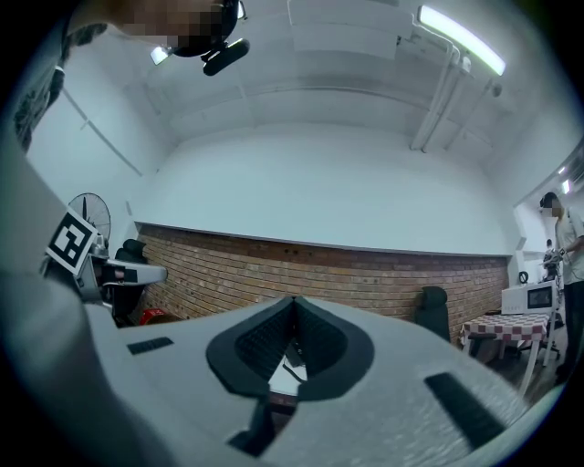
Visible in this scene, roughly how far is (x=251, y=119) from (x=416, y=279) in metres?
2.69

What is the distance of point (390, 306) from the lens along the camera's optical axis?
83.7cm

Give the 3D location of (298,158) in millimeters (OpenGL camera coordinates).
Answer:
(57, 746, -1329)

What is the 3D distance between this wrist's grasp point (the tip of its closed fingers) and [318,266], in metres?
0.97

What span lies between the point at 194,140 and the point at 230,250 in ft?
7.57

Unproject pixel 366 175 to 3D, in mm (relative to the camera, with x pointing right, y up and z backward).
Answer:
(683, 513, -1153)

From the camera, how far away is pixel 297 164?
1.29 metres

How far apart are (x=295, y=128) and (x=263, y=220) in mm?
1390

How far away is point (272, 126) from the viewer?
5.479ft

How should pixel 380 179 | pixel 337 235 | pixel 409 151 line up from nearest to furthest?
pixel 337 235 → pixel 380 179 → pixel 409 151

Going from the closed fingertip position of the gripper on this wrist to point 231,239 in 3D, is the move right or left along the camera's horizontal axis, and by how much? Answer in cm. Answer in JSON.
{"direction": "left", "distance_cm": 56.8}

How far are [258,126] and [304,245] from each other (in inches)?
73.64

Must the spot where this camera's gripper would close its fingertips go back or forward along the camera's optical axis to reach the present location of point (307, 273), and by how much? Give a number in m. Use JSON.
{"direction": "forward", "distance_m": 0.917}

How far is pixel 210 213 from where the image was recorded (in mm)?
1194

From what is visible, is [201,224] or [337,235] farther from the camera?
[201,224]

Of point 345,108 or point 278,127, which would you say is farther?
point 278,127

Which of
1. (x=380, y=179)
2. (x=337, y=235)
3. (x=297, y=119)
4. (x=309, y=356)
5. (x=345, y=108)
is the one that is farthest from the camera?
(x=297, y=119)

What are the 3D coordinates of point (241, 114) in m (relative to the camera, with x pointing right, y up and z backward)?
(-0.751, 1.677, -1.576)

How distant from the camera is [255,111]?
5.034 ft

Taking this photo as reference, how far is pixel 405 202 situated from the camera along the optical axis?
100.3 cm

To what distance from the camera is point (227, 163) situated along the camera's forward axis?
145.5 cm

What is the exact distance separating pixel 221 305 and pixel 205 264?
16.16 inches

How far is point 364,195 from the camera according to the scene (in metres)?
1.07

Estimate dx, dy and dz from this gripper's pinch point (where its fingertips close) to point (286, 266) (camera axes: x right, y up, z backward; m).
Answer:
(-0.050, -0.235, -0.956)

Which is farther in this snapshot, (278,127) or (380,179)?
(278,127)

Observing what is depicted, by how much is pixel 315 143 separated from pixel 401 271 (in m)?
1.53

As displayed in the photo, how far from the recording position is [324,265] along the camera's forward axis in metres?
1.03
